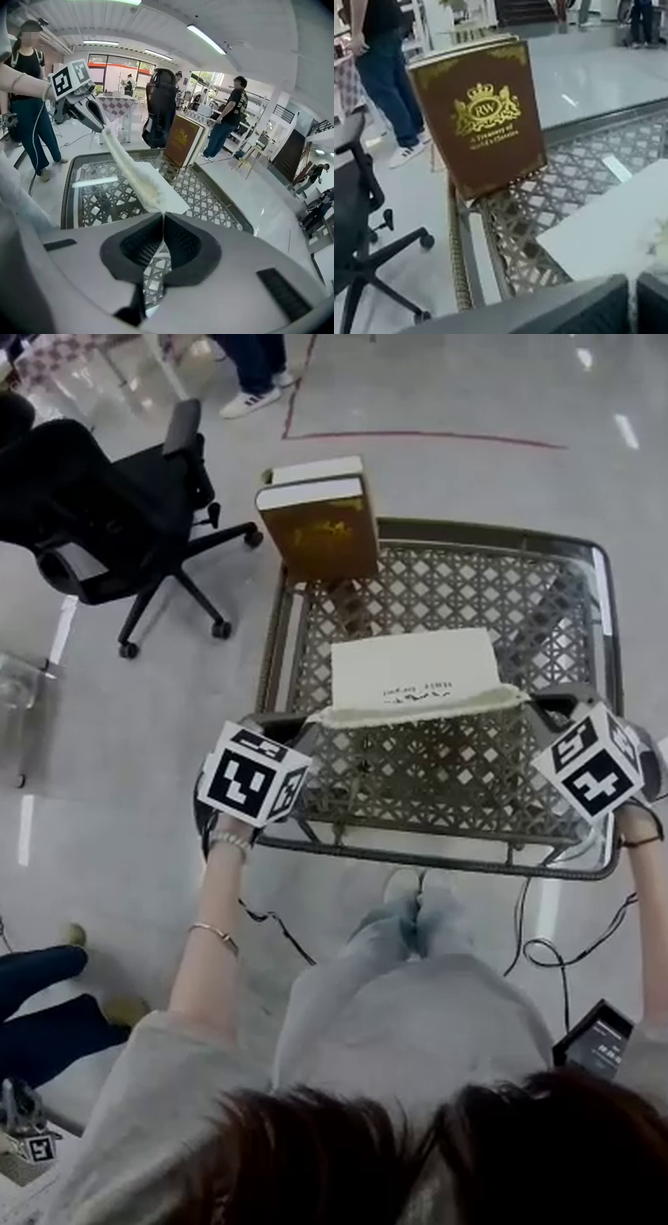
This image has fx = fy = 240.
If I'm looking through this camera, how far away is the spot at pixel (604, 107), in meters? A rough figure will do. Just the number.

2.0

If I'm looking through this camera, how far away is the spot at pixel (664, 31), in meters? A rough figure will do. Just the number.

3.1

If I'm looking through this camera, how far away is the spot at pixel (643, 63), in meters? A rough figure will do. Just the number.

2.7

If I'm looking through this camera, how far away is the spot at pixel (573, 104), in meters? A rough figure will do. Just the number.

2.2

